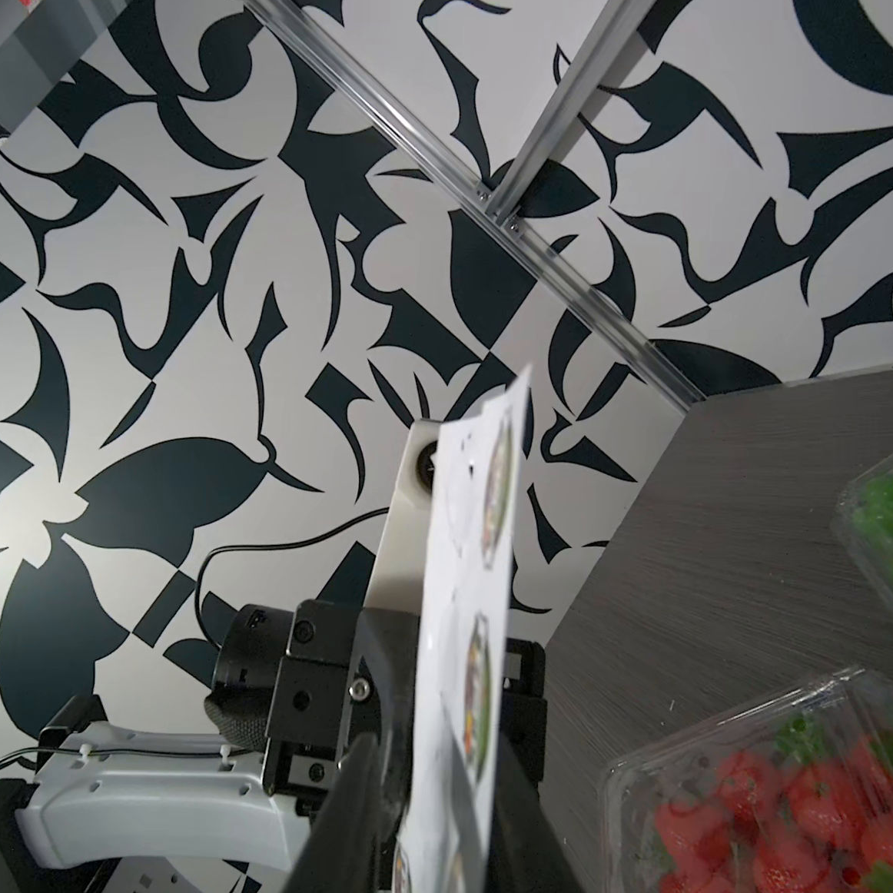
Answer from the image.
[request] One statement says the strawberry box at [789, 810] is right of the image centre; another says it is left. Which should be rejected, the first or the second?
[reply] the second
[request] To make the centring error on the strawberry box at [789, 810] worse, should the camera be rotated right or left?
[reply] left
